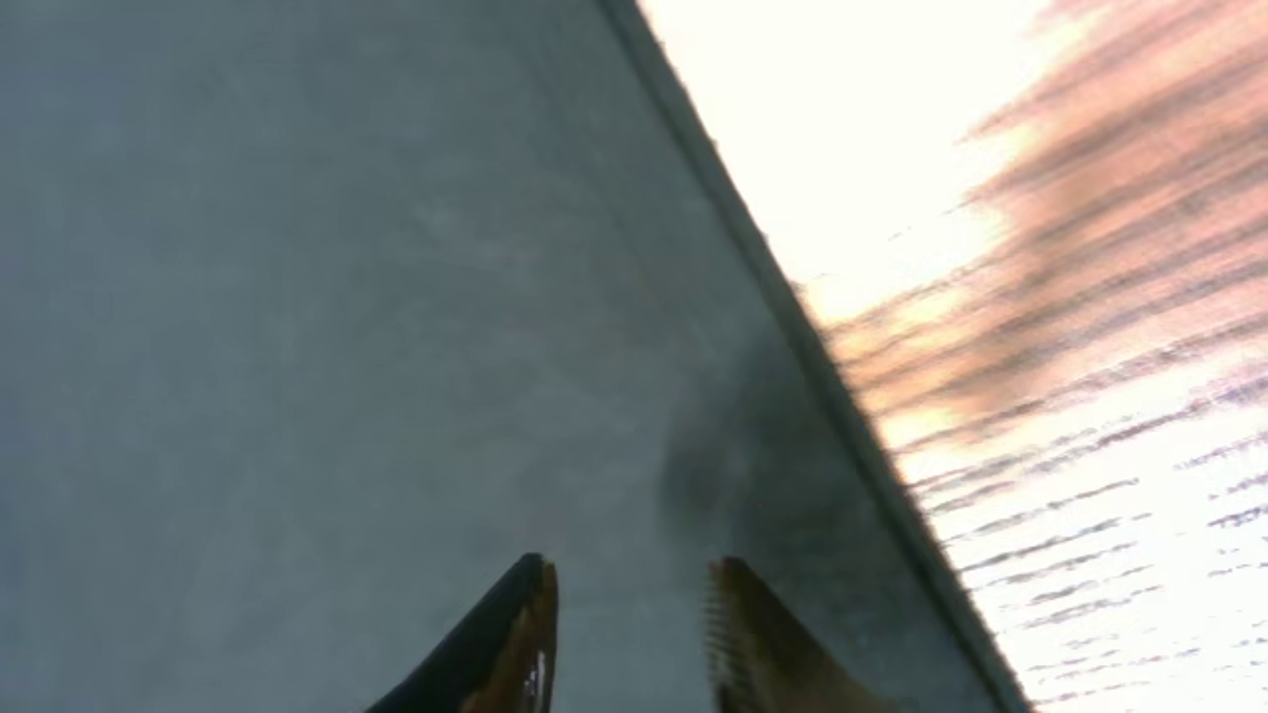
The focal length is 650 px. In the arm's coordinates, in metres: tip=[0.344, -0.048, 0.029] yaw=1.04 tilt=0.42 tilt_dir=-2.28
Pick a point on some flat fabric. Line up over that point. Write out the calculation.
Flat fabric: at (357, 298)
Spot straight below the gripper: (701, 475)
Offset right in the picture: about -0.084 m
Offset up in the picture: about 0.026 m
Picture right, in the arm's axes = (cos(yaw), sin(yaw)) = (cos(1.04), sin(1.04)) = (0.506, 0.862)
Picture up, in the arm's axes = (-sin(yaw), cos(yaw)) = (-0.862, 0.506)
Move = offset right * picture right + offset up * picture up = -0.084 * (0.506, 0.862) + 0.026 * (-0.862, 0.506) = (-0.065, -0.059) m
Goal = tip + move = (0.344, -0.048) + (-0.065, -0.059) = (0.279, -0.107) m
Distance to move = sqrt((-0.065)^2 + (-0.059)^2) = 0.088 m
Already lined up (within 0.02 m)? 0.088 >= 0.02, so no
